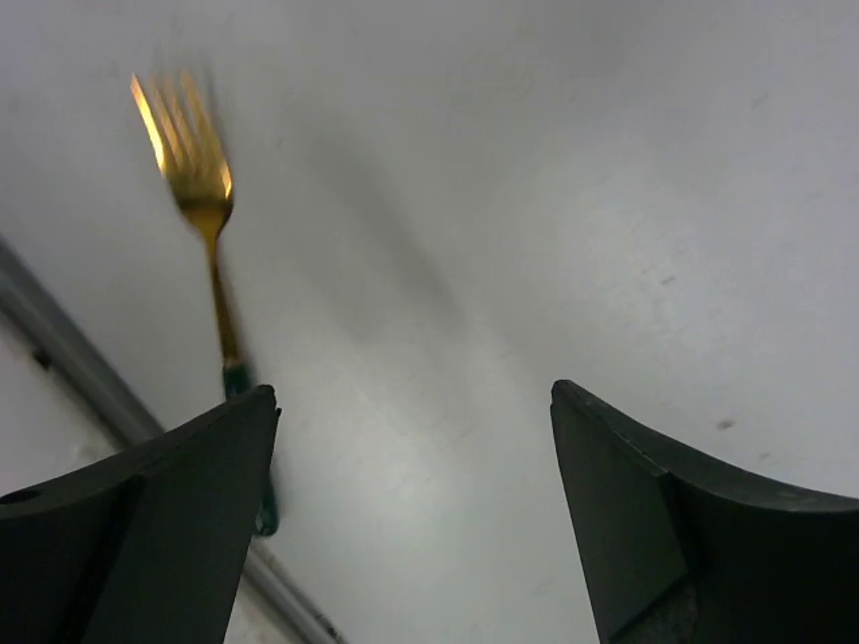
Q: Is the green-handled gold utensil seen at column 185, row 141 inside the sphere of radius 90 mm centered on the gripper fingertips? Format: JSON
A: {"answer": false}
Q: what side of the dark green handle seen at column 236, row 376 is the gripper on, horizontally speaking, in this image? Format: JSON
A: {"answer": "right"}
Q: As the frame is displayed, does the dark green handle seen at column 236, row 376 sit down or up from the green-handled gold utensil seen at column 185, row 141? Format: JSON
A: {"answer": "down"}
